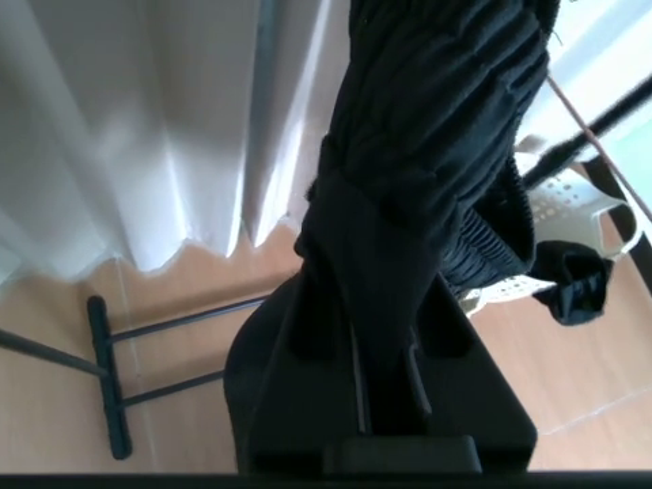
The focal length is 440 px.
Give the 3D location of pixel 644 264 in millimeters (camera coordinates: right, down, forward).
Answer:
(1126, 69, 1540)

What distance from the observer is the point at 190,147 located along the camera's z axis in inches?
32.93

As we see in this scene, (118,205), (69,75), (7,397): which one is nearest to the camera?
(69,75)

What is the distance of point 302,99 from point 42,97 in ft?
1.274

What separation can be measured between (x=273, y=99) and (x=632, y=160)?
1.468 metres

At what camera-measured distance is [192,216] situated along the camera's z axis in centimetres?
112.0

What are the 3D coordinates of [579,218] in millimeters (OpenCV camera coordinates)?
(734, -77, 1268)

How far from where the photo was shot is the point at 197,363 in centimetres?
116.3

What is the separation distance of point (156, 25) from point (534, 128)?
987mm

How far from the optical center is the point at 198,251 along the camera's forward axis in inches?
50.63

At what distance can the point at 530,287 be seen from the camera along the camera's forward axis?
1.139 meters

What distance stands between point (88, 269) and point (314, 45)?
35.86 inches

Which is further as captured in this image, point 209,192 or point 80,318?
point 80,318

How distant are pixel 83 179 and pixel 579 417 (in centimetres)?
146.0

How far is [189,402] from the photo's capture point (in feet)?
3.690

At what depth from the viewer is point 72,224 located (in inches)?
39.70

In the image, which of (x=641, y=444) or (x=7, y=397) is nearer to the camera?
(x=7, y=397)

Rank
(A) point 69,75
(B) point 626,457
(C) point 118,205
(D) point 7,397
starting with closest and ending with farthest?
(A) point 69,75 < (C) point 118,205 < (D) point 7,397 < (B) point 626,457

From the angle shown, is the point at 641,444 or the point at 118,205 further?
the point at 641,444

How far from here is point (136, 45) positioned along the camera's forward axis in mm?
625

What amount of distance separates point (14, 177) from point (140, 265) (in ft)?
1.481

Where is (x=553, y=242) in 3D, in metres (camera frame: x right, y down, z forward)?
(0.641, -0.006, 1.235)

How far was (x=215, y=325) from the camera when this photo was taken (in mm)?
1210
